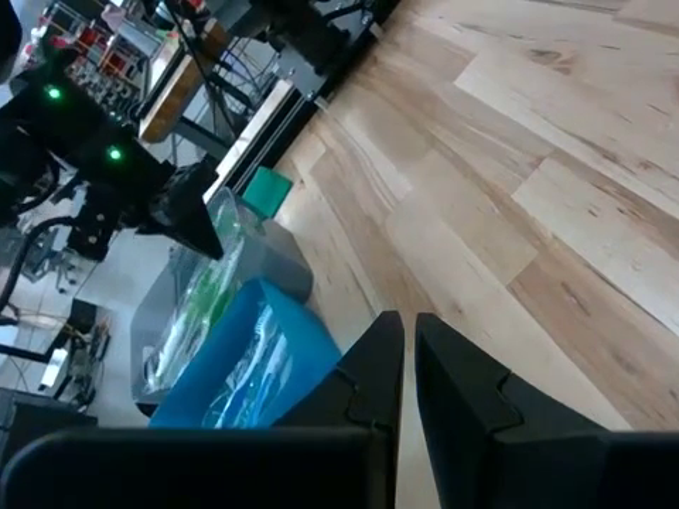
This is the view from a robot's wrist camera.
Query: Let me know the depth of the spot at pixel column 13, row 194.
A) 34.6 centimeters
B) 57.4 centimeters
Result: A
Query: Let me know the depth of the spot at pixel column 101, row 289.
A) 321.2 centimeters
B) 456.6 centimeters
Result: B
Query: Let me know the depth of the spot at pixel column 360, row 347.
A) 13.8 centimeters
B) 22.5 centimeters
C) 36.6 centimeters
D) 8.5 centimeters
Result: D
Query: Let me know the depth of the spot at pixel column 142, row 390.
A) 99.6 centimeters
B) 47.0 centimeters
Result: B
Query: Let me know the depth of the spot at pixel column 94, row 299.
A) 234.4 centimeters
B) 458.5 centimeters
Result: B
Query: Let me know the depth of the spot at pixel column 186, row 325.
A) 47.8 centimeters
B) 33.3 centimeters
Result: A
